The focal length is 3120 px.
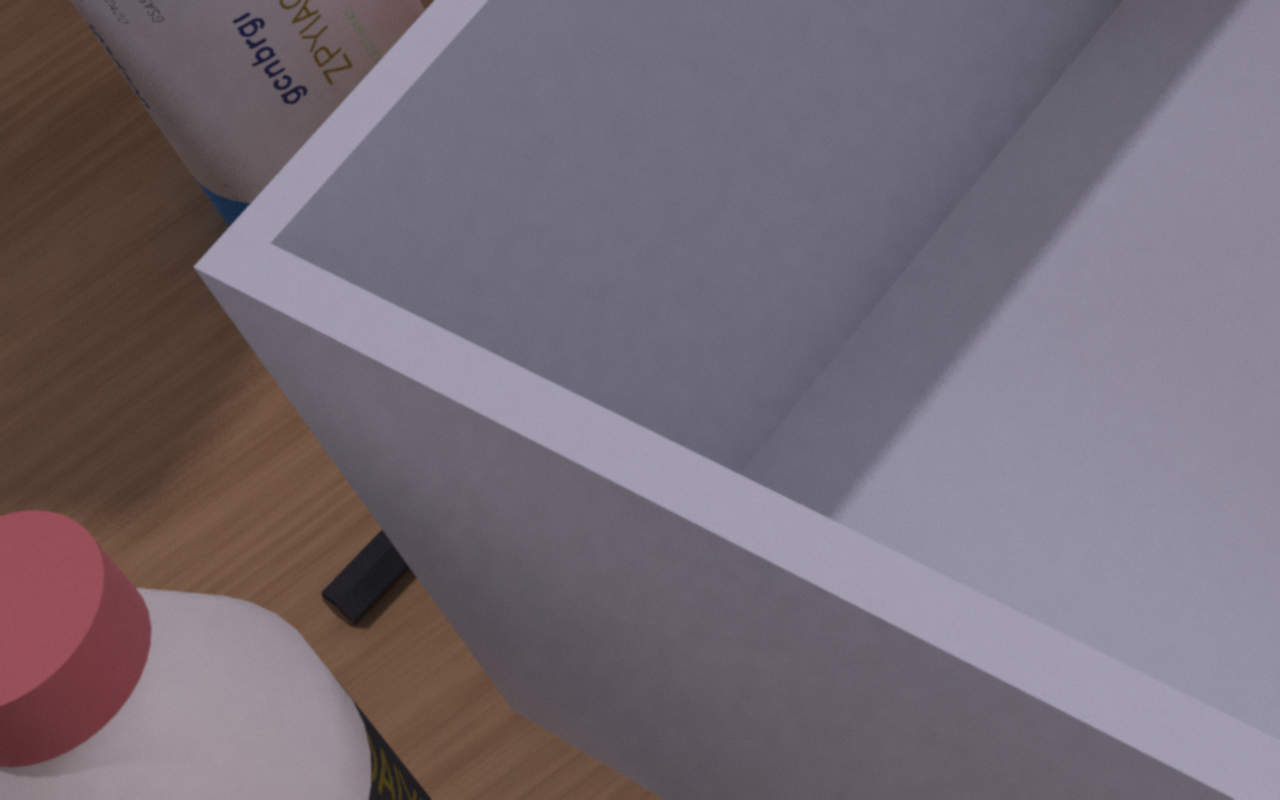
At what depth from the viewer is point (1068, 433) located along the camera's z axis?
51.0 cm

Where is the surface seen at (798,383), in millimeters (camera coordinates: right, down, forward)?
(27, -3, 532)

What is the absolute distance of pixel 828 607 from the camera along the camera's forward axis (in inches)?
14.39

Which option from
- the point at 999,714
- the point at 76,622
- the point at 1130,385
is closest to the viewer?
the point at 999,714

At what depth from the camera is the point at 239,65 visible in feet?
1.844

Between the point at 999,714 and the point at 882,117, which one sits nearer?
the point at 999,714

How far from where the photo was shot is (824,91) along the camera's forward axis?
0.508m

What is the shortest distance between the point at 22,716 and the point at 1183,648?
186 mm

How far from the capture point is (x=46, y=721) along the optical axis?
38.3 centimetres

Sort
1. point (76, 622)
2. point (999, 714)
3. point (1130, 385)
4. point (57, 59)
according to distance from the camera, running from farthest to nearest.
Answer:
point (57, 59) → point (1130, 385) → point (76, 622) → point (999, 714)

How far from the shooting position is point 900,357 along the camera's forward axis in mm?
532

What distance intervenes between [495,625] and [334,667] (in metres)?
0.066

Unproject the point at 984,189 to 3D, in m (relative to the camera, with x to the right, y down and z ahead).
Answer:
(0.061, -0.037, 0.548)

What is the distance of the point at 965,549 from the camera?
504 mm

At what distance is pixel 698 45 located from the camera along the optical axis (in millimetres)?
481

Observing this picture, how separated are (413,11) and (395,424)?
0.592ft

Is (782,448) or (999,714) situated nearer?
(999,714)

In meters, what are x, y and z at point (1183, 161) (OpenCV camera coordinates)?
(0.093, -0.041, 0.536)

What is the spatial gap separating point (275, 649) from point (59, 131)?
10.31 inches

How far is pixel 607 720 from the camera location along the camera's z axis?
48.1 centimetres

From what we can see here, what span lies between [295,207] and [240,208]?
169 millimetres

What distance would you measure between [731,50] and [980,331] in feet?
0.244

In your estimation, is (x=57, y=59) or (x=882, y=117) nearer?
(x=882, y=117)
